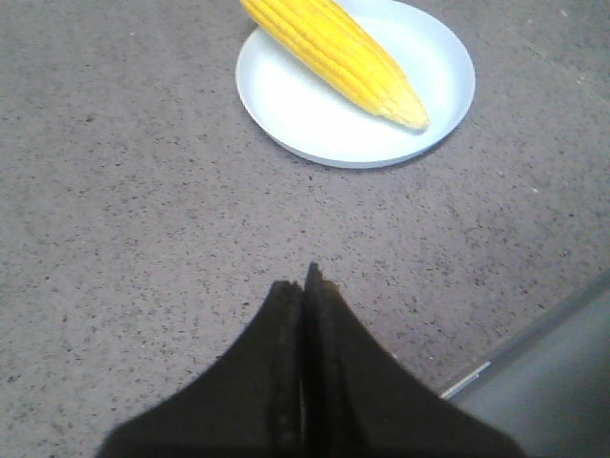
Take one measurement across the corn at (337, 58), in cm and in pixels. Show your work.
Physical span ~ 4.5 cm
Edge pixels: (322, 77), (363, 29)
Span in the image = sqrt((363 - 322)**2 + (77 - 29)**2) = 63 px
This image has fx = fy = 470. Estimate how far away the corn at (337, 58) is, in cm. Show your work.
Distance from the camera = focal length * physical span / span in the image = 470 * 4.5 / 63 = 33.6 cm
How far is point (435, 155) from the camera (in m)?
0.34
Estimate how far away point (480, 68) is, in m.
0.39
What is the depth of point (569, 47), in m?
0.40
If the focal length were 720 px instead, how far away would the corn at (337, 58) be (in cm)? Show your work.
Distance from the camera = focal length * physical span / span in the image = 720 * 4.5 / 63 = 51.4 cm
